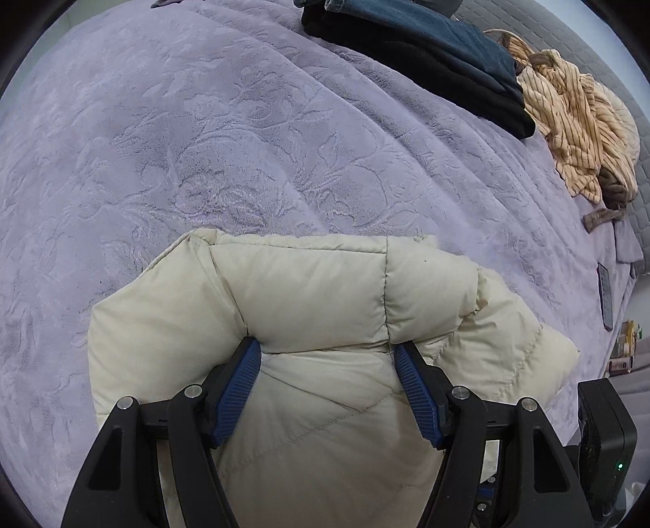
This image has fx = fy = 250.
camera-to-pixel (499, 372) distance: 0.12 metres
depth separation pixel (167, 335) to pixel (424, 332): 0.02 metres
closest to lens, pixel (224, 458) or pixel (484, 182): pixel (224, 458)
